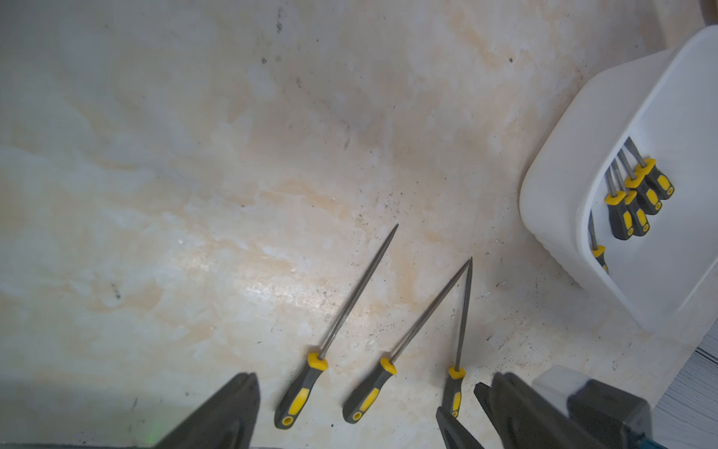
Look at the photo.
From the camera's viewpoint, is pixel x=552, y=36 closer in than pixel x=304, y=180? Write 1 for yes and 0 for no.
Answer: 0
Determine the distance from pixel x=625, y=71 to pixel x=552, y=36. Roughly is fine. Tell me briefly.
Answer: 0.06 m or so.
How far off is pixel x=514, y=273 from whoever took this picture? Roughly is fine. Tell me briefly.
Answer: Depth: 0.26 m.
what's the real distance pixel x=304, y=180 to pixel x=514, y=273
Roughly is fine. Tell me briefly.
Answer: They're about 0.22 m apart.
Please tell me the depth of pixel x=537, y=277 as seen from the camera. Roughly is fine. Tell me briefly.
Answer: Close to 0.27 m.
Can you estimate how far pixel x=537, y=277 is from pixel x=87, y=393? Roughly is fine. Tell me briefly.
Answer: They're about 0.38 m apart.
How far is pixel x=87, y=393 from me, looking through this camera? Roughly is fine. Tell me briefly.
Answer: Roughly 0.15 m.
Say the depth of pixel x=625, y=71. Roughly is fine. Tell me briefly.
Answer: Close to 0.18 m.
